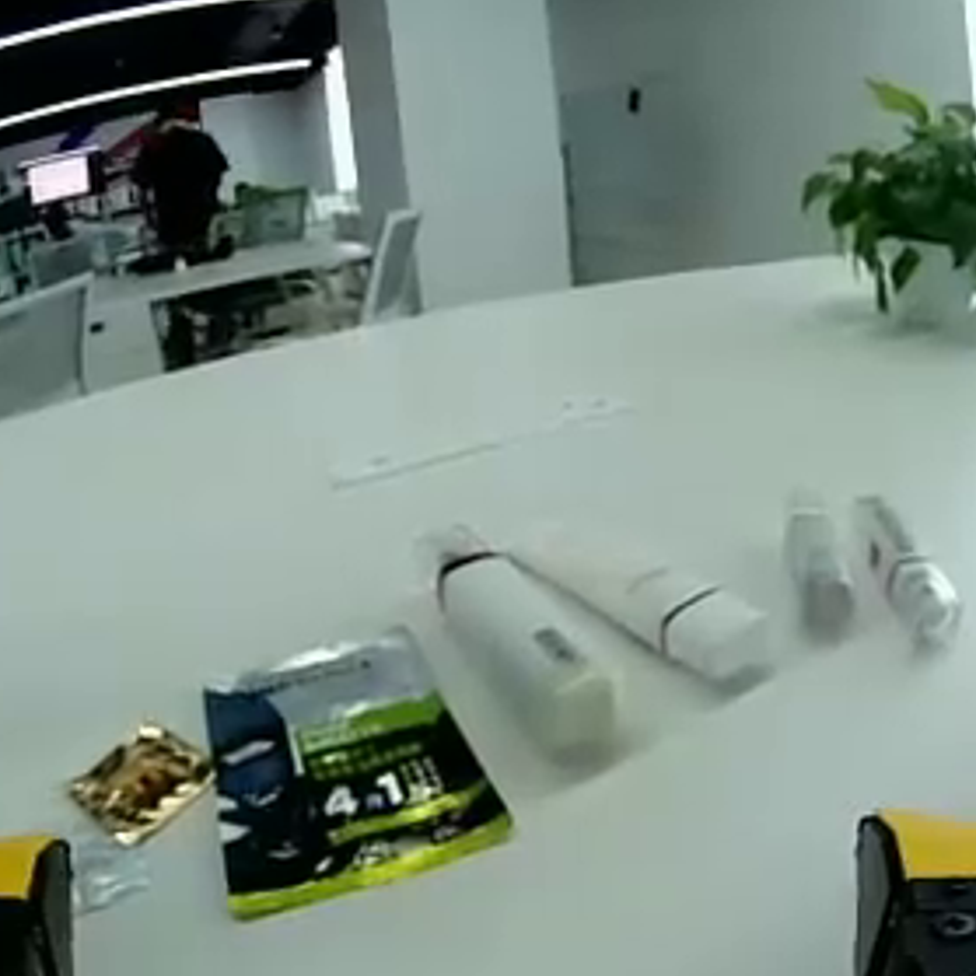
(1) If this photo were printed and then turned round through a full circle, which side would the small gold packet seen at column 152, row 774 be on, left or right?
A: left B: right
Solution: A
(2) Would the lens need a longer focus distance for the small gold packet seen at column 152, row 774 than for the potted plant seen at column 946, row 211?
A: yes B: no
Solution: B
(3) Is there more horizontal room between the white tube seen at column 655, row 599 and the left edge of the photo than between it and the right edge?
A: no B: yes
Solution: B
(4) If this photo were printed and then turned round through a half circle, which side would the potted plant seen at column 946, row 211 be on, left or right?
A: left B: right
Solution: A
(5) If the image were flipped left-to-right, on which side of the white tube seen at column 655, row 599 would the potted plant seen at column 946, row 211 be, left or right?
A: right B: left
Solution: B
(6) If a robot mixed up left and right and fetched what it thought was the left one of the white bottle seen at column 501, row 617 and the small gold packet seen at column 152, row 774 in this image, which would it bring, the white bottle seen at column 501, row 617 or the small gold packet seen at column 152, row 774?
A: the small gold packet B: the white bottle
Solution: B
